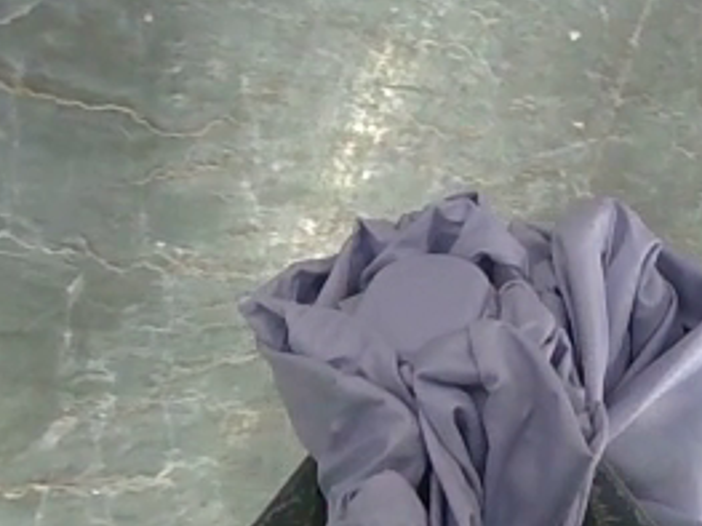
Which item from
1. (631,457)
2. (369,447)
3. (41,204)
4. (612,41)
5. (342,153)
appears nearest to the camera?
(369,447)

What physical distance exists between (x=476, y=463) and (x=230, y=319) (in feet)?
0.51

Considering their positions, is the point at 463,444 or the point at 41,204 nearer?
the point at 463,444

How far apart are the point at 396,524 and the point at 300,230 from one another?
16.1 cm

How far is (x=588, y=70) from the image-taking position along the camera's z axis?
288 mm

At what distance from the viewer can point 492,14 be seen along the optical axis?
0.26 m

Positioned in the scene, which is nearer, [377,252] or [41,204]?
[377,252]

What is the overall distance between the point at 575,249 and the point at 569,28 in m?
0.17

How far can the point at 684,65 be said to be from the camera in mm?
306

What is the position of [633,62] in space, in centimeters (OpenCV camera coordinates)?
(8.1, -5.7, 29.5)

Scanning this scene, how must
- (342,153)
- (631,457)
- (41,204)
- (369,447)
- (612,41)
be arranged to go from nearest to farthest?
1. (369,447)
2. (631,457)
3. (41,204)
4. (342,153)
5. (612,41)

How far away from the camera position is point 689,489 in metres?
0.14

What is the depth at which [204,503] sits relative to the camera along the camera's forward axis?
276mm

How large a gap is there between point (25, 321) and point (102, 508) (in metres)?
0.06

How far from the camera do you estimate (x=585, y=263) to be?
5.03 inches

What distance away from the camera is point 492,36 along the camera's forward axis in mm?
267

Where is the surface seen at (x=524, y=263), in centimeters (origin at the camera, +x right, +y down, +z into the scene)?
(2.2, 0.0, 12.9)

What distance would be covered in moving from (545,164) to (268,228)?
8.6cm

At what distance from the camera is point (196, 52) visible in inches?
9.04

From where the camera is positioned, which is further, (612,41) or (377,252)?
(612,41)

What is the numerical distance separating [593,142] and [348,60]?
87 millimetres

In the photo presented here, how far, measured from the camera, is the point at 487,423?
4.40 inches

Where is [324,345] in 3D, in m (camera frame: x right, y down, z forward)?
(-0.003, 0.009, 0.118)
